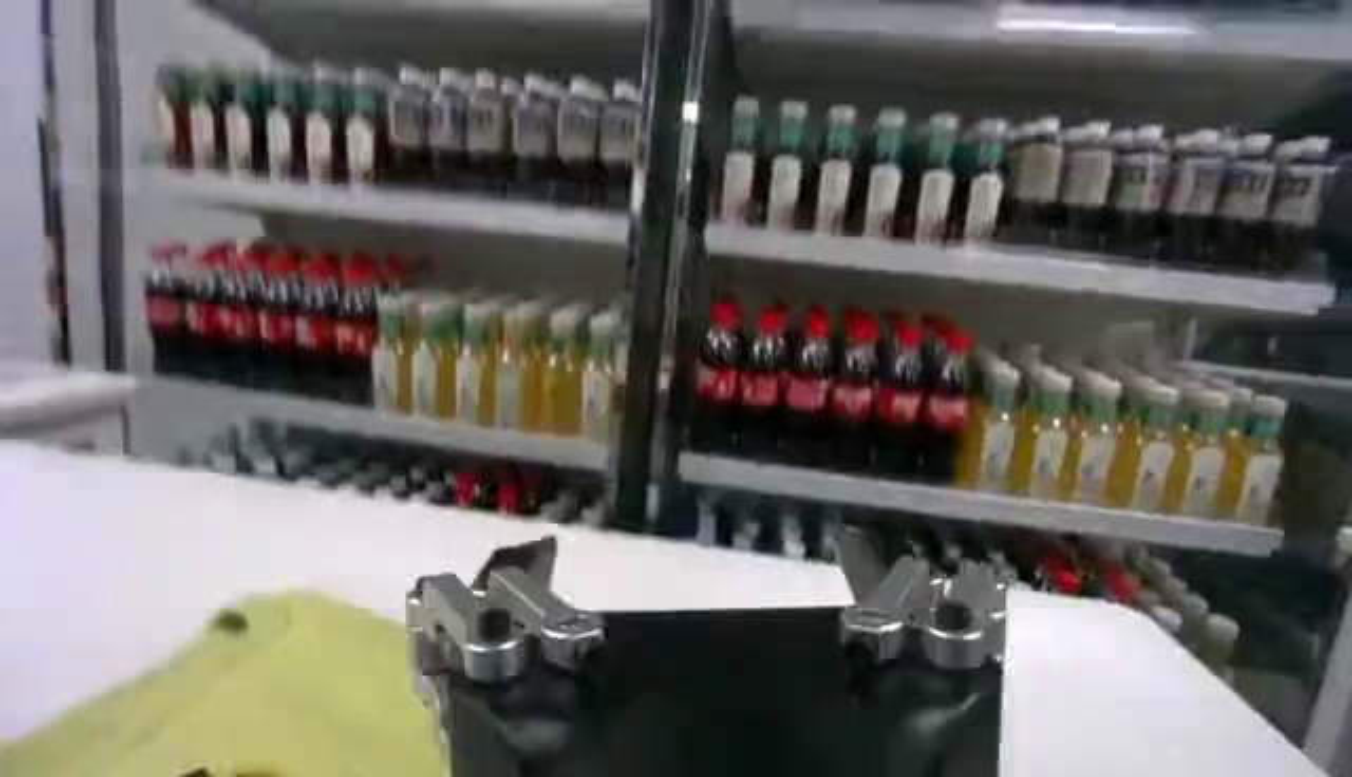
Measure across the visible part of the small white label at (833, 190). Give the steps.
Physical size ≈ 10.6 cm
Opposite edges: (829, 233), (837, 162)
Apparent size = √((837 - 829)² + (233 - 162)²) = 71 px
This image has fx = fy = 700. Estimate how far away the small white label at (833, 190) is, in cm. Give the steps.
Depth = focal length × physical size / apparent size = 700 × 10.6 / 71 = 104.5 cm
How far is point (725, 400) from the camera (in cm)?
111.8
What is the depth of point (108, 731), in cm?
32.5
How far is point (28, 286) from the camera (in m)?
1.910
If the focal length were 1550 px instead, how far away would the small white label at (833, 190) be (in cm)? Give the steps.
Depth = focal length × physical size / apparent size = 1550 × 10.6 / 71 = 231.4 cm
